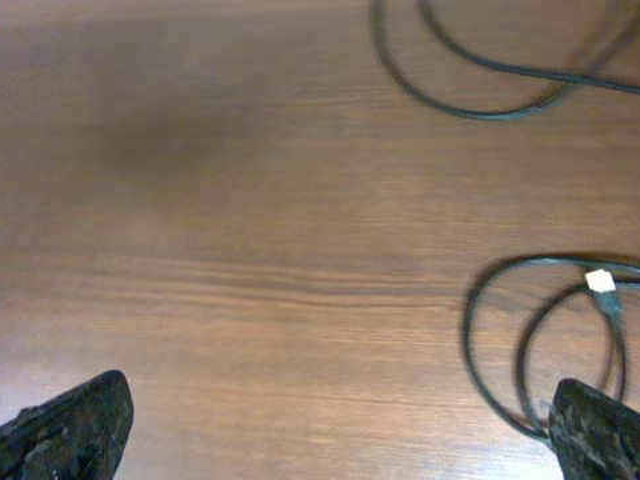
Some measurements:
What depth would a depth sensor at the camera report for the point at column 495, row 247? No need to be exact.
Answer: about 34 cm
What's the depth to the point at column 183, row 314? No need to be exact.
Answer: about 37 cm
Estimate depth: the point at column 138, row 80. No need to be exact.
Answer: about 42 cm
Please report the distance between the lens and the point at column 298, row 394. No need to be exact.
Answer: about 34 cm
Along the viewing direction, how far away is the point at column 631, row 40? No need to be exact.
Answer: about 35 cm
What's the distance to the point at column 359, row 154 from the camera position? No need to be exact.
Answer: about 37 cm
